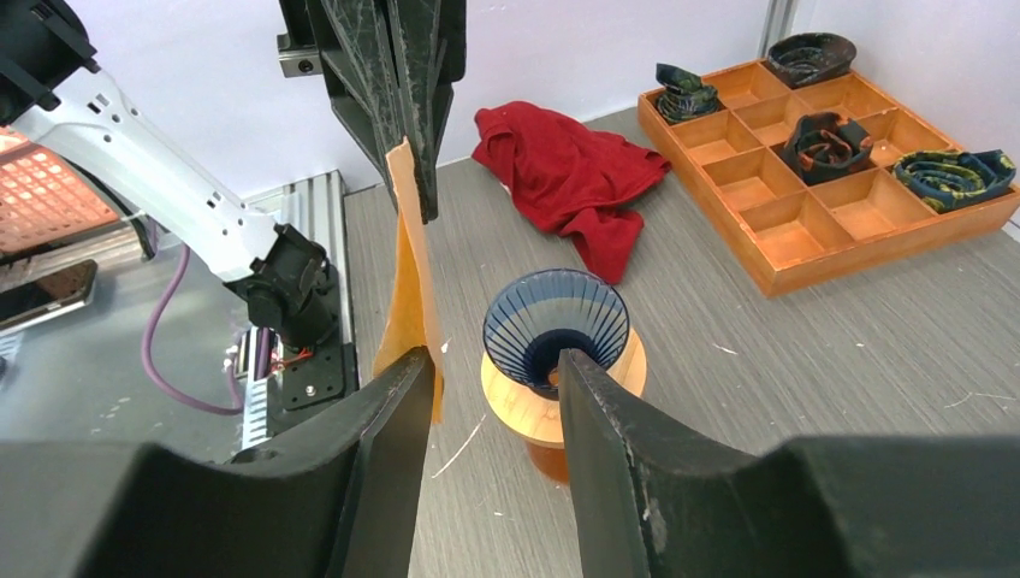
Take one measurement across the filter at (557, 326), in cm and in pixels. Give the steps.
Real span ~ 9.6 cm
Opposite edges: (493, 364), (616, 293)
Span in pixels = sqrt((616 - 493)**2 + (364 - 293)**2) = 142 px
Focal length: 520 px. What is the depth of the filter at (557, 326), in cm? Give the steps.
Distance from the camera = focal length * real span / span in pixels = 520 * 9.6 / 142 = 35.2 cm
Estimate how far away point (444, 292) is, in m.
0.63
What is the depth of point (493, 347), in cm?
34.7
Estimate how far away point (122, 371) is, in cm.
64.6
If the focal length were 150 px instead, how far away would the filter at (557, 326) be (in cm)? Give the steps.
Distance from the camera = focal length * real span / span in pixels = 150 * 9.6 / 142 = 10.1 cm
